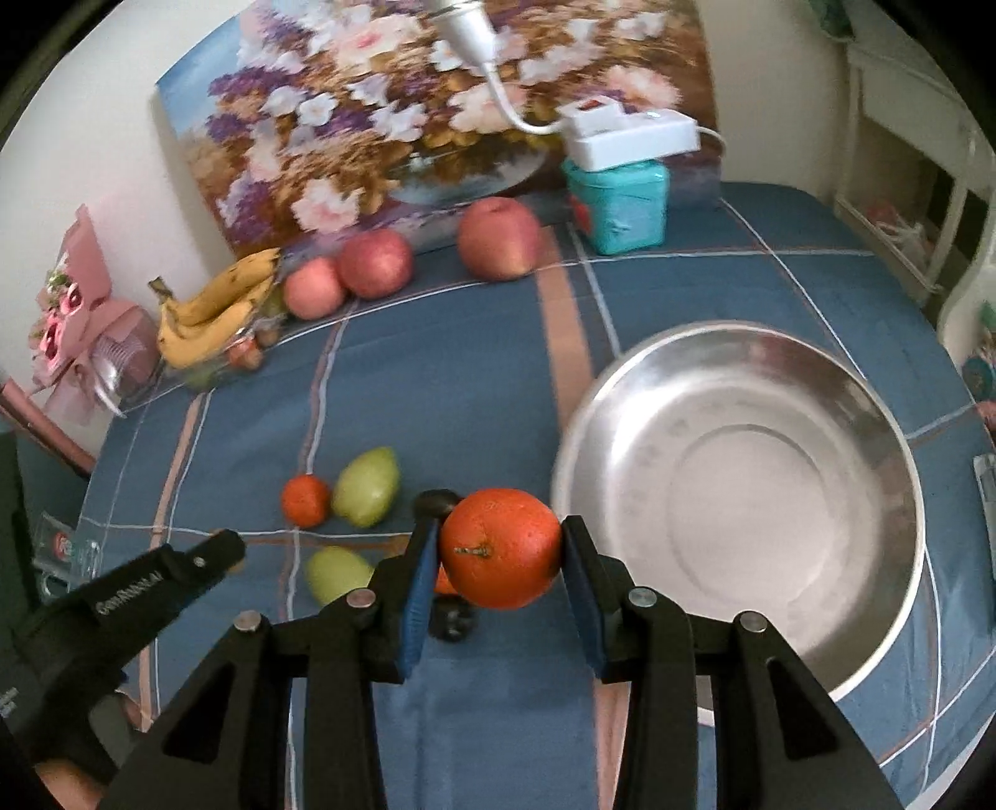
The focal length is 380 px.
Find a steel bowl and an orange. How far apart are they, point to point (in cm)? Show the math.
Steel bowl: at (728, 460), depth: about 20.1 cm
Orange: at (499, 538), depth: about 10.7 cm
Difference in the image plane: about 14.0 cm
Depth difference = 20.1 - 10.7 = 9.4 cm
Straight-line distance = sqrt(difference in the image plane^2 + depth difference^2) = sqrt(14.0^2 + 9.4^2) = 16.9 cm
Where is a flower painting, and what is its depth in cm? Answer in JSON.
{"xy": [337, 159], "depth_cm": 30.3}
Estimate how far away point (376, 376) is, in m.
0.30
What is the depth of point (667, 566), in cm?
18.0
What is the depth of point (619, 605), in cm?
7.6
